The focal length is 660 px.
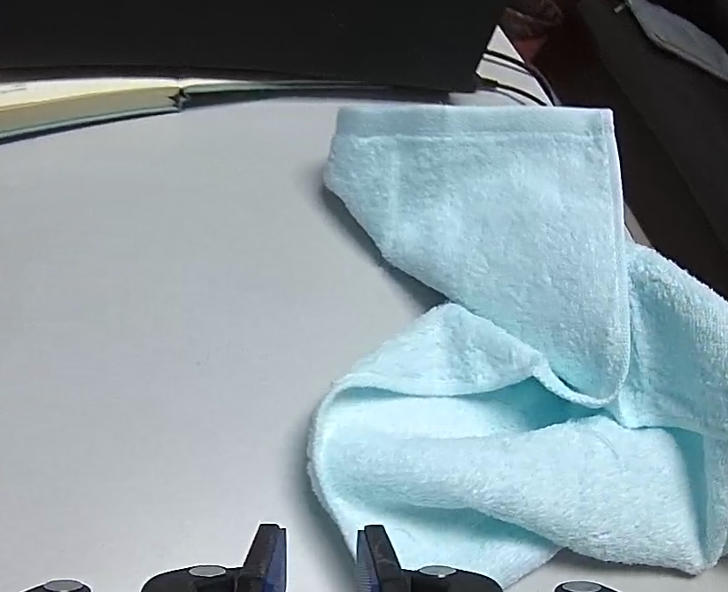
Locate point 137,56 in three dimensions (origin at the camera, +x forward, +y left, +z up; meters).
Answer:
(0.345, 0.124, 0.138)

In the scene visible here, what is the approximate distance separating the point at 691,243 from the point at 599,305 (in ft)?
4.630

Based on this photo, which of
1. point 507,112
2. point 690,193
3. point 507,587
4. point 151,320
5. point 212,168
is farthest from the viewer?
point 690,193

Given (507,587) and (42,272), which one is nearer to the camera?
(507,587)

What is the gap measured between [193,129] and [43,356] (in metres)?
0.164

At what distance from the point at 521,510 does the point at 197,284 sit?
6.85 inches

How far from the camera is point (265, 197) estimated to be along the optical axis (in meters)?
0.346

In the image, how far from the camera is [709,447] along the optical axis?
0.874 feet

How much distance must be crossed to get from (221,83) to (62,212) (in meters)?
0.124

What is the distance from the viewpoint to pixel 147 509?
0.234 metres

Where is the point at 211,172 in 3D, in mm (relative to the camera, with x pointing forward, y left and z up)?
(348, 81, 67)

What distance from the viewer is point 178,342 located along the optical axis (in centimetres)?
28.1

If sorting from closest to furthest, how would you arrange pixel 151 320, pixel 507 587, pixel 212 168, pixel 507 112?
pixel 507 587 → pixel 151 320 → pixel 507 112 → pixel 212 168

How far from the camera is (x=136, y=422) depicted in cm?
25.4

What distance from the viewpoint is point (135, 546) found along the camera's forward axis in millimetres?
224

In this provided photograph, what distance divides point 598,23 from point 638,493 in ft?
5.686

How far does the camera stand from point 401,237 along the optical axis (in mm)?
329

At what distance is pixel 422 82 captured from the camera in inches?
16.54

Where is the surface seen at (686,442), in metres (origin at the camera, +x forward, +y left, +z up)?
(0.278, -0.151, -0.063)

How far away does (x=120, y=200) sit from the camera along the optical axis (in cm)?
32.2

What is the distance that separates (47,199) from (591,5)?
1794 millimetres

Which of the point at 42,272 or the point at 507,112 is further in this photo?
the point at 507,112

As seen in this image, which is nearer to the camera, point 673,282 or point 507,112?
point 673,282
